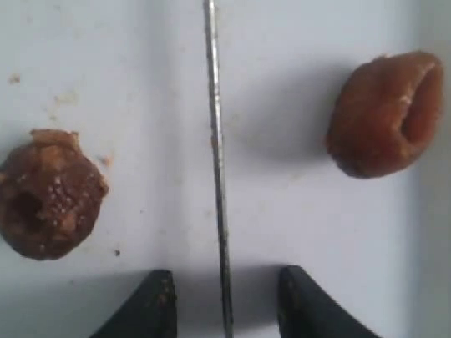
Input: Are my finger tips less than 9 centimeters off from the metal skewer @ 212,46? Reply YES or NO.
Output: YES
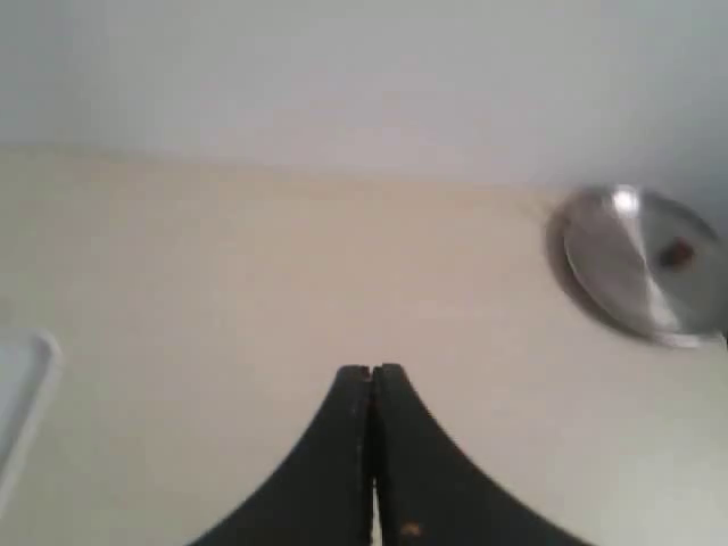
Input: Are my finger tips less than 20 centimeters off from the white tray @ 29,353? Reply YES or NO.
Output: NO
